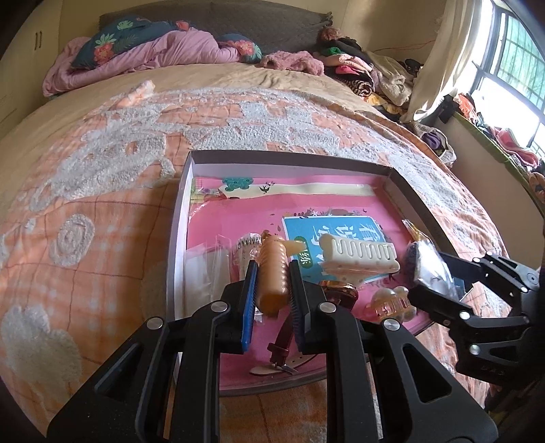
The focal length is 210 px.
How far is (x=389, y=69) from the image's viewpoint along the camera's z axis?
120.8cm

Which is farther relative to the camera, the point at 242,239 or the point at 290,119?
the point at 290,119

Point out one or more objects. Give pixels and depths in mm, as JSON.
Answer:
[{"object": "cream comb clip", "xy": [361, 257], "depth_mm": 157}, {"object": "ribbed orange hair clip", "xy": [273, 273], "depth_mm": 109}, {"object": "bedspread", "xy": [102, 204], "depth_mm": 175}, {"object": "shallow cardboard tray", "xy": [414, 196], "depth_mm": 261}]

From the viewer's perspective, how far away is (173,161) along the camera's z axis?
253mm

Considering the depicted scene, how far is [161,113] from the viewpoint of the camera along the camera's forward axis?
1.197 feet

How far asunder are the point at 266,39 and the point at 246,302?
78.08 inches

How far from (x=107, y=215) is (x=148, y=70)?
1.191 meters

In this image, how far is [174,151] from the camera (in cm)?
26.9

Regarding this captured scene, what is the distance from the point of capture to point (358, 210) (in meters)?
0.257

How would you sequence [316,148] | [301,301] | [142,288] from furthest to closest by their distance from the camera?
1. [316,148]
2. [142,288]
3. [301,301]

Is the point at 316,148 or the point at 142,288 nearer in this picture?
the point at 142,288

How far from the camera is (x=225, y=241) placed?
18.6cm

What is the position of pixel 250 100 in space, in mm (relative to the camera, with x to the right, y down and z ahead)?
(-58, -307, 489)

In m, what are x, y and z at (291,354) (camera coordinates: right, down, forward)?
(0.014, 0.097, 0.126)

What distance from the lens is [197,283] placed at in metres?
0.145

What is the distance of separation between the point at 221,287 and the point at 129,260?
0.093 meters

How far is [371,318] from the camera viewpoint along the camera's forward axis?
147mm

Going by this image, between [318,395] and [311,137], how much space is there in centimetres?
39.2
